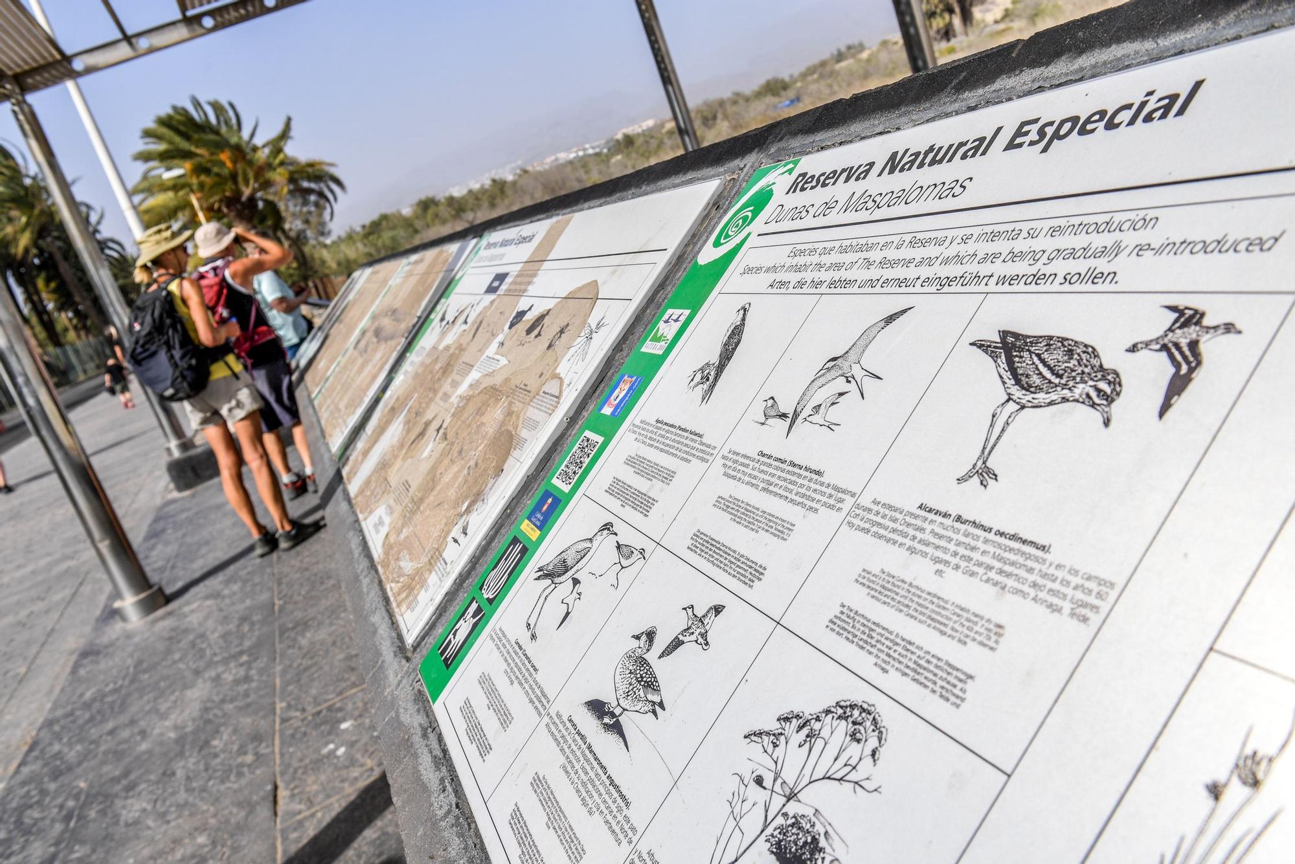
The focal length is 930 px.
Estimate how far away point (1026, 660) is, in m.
1.202
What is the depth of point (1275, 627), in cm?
112.4
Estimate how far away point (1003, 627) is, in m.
1.223
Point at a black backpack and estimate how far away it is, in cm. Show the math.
Position in the image: (166, 347)
Opposite edges: (142, 291), (185, 397)
Size in pixels = √((185 - 142)² + (397 - 291)²) = 114 px
True size ≈ 47.7 cm
Depth = focal length × true size / size in pixels = 930 × 47.7 / 114 = 389.1 cm
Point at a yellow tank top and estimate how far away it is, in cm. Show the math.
Position in the image: (184, 315)
Opposite edges: (167, 285), (229, 374)
Size in pixels = √((229 - 167)² + (374 - 285)²) = 108 px
True size ≈ 48.3 cm
Depth = focal length × true size / size in pixels = 930 × 48.3 / 108 = 415.9 cm
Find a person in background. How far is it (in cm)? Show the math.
Position in the image: (221, 394)
Opposite edges: (154, 228), (281, 546)
Size in pixels = √((281 - 154)² + (546 - 228)²) = 342 px
True size ≈ 154.9 cm
Depth = focal length × true size / size in pixels = 930 × 154.9 / 342 = 421.2 cm
